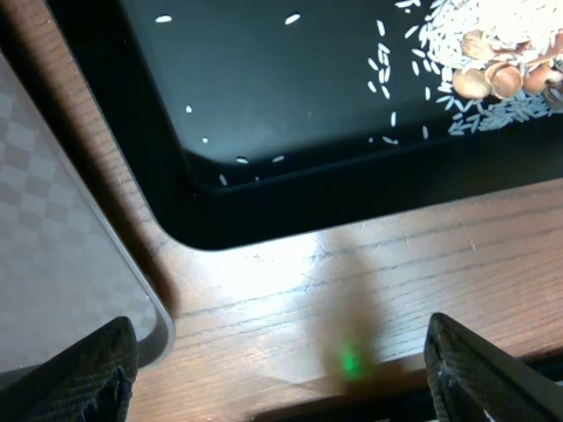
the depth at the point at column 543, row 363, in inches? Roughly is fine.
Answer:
It's roughly 12 in from the lens.
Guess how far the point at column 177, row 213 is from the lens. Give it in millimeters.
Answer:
The point at column 177, row 213 sits about 180 mm away.
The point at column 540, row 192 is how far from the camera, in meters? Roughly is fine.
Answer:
Depth: 0.22 m.
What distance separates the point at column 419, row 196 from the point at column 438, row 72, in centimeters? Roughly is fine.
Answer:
About 6 cm, straight-line.
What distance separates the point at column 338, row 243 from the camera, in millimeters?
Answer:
Approximately 232 mm.
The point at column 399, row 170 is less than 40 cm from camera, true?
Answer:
yes
